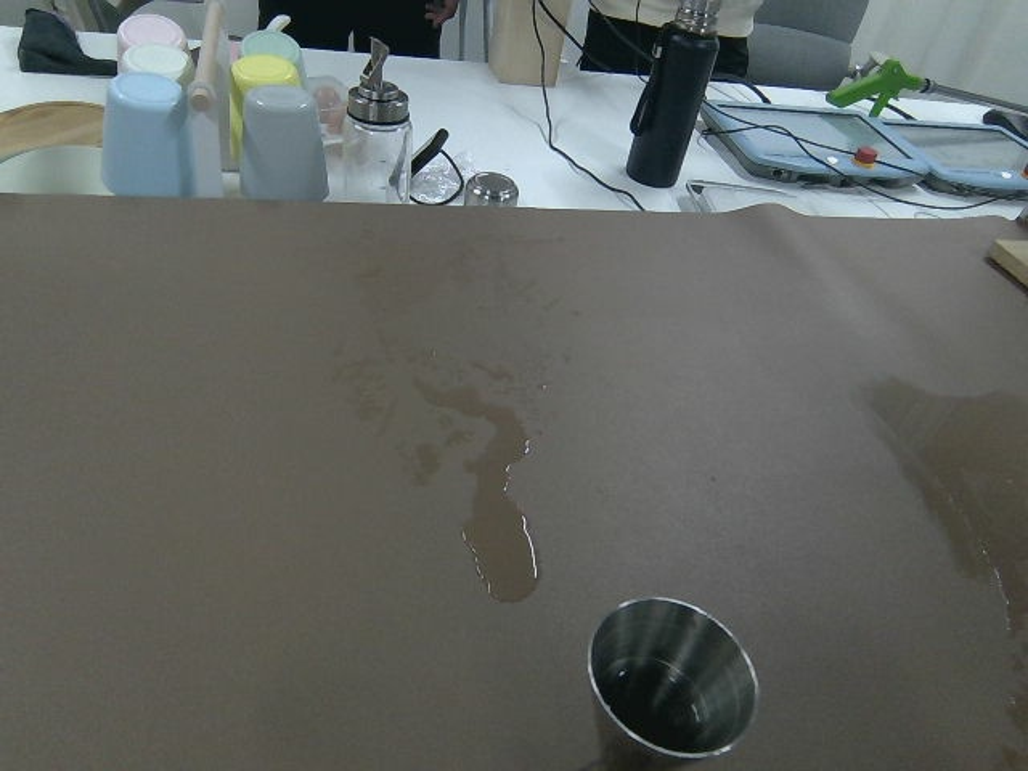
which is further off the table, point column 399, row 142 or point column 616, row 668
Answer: point column 616, row 668
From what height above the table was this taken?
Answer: 300 millimetres
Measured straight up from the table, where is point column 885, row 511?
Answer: 0 millimetres
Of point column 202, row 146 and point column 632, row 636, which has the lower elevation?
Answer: point column 202, row 146
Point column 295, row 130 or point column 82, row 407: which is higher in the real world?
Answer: point column 295, row 130
